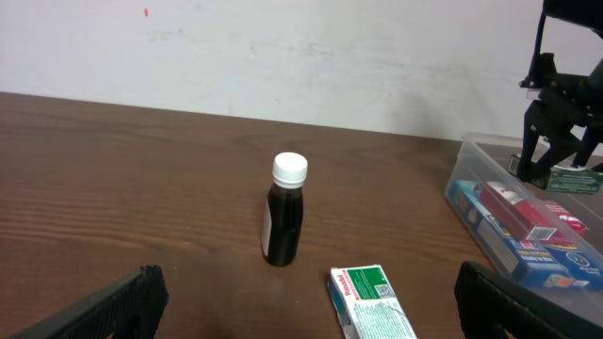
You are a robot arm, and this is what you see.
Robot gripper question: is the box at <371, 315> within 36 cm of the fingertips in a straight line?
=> Yes.
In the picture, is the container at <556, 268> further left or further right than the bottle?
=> right
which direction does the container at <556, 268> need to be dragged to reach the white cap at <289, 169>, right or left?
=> left
